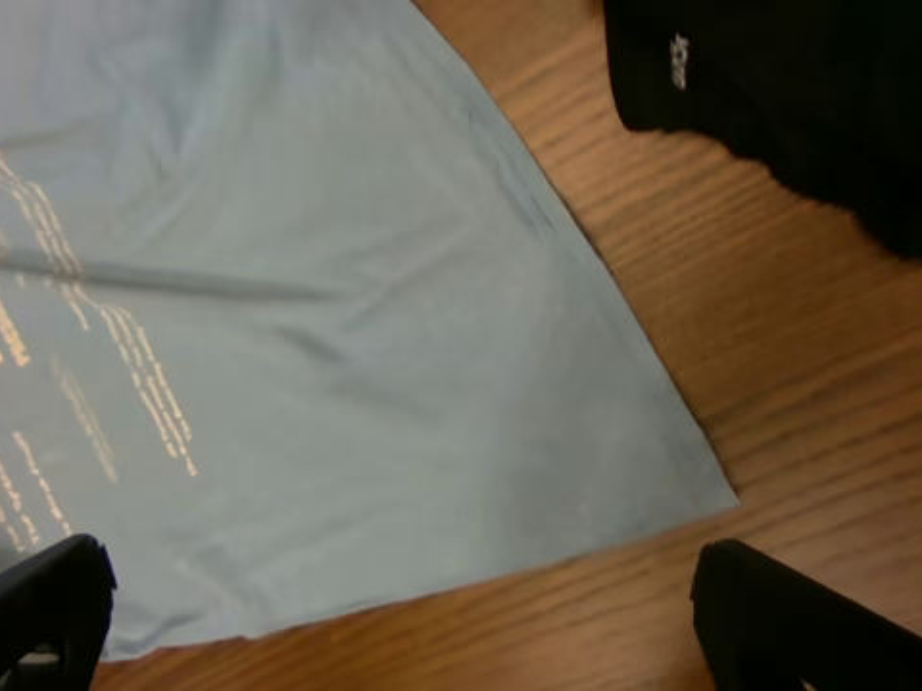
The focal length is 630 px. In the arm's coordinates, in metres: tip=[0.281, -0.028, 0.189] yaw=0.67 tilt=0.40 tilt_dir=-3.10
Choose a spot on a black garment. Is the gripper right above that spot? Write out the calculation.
Black garment: pixel (849, 89)
Going straight down, the gripper lands at: (549, 340)
Offset right in the image ≈ 0.096 m
Offset up in the image ≈ 0.097 m
Image right, in the arm's axes = (cos(yaw), sin(yaw)) = (cos(0.67), sin(0.67)) = (0.784, 0.621)
Image up, in the arm's axes = (-sin(yaw), cos(yaw)) = (-0.621, 0.784)
Move = offset right * image right + offset up * image up = 0.096 * (0.784, 0.621) + 0.097 * (-0.621, 0.784) = (0.015, 0.136) m
Target = tip + move = (0.281, -0.028) + (0.015, 0.136) = (0.296, 0.108) m
Distance to move = sqrt(0.015^2 + 0.136^2) = 0.137 m
Lined up (within 0.02 m)? 0.137 >= 0.02, so no
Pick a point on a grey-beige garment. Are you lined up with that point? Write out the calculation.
Grey-beige garment: pixel (218, 327)
Going straight down, the gripper lands at: (549, 340)
Offset right in the image ≈ -0.179 m
Offset up in the image ≈ -0.006 m (as if seen from straight overhead; perspective puts the point's pixel above the landing spot)
Image right, in the arm's axes = (cos(yaw), sin(yaw)) = (cos(0.67), sin(0.67)) = (0.784, 0.621)
Image up, in the arm's axes = (-sin(yaw), cos(yaw)) = (-0.621, 0.784)
Move = offset right * image right + offset up * image up = -0.179 * (0.784, 0.621) + (-0.006) * (-0.621, 0.784) = (-0.137, -0.116) m
Target = tip + move = (0.281, -0.028) + (-0.137, -0.116) = (0.144, -0.144) m
Distance to move = sqrt((-0.137)^2 + (-0.116)^2) = 0.180 m
Lined up (within 0.02 m)? 0.180 >= 0.02, so no
